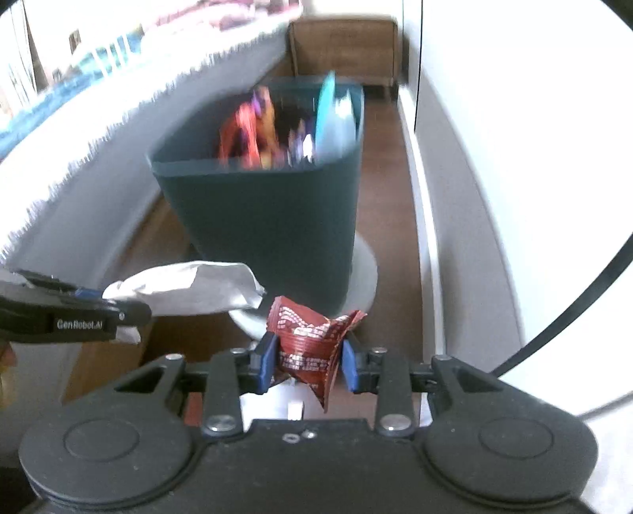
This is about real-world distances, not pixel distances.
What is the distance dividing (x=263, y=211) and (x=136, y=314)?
0.496 feet

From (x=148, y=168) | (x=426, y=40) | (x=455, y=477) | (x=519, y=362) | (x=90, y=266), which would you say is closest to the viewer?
(x=455, y=477)

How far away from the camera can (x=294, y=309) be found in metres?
0.151

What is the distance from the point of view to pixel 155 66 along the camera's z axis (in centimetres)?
54.0

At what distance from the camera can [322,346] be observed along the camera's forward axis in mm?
136

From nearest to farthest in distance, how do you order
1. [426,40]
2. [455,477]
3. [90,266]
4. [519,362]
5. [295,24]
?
[455,477], [519,362], [90,266], [426,40], [295,24]

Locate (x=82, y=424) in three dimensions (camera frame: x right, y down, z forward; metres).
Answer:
(-0.051, 0.034, 0.045)

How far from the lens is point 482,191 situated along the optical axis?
35.3 cm

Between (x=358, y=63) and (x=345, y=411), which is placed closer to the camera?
(x=345, y=411)

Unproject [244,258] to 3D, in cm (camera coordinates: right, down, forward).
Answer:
(-8.0, -2.1, 35.0)

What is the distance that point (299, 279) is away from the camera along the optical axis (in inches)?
14.84

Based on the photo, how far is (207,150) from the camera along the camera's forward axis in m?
0.376

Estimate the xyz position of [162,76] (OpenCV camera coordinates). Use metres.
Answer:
(-0.320, -0.433, 0.472)

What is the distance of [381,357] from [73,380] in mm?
467

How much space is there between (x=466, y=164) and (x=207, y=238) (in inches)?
16.27

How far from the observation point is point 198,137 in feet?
1.152

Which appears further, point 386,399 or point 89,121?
point 89,121

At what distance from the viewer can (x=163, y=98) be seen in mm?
450

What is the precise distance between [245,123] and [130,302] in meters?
0.294

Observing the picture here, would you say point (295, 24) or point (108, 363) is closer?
point (108, 363)

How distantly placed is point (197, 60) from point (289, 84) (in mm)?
395

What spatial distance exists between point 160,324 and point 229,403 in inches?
27.99

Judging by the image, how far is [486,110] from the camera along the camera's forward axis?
0.310 m
